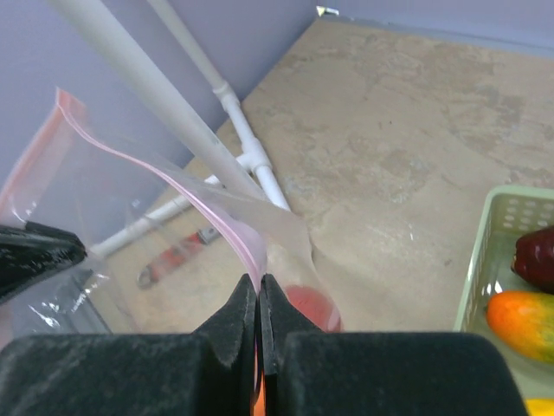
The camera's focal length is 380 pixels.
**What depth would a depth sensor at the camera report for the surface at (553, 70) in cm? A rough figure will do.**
about 52 centimeters

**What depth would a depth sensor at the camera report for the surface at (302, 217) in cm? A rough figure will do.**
about 56 centimeters

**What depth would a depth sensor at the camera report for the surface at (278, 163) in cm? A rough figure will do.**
about 63 centimeters

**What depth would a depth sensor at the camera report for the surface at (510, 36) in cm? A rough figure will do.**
about 58 centimeters

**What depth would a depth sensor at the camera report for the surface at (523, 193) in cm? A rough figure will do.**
about 38 centimeters

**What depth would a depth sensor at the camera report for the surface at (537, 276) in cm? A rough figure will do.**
about 36 centimeters

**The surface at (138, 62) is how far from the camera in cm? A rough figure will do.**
about 25 centimeters

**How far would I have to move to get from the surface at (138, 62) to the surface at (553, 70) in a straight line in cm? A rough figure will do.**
about 55 centimeters

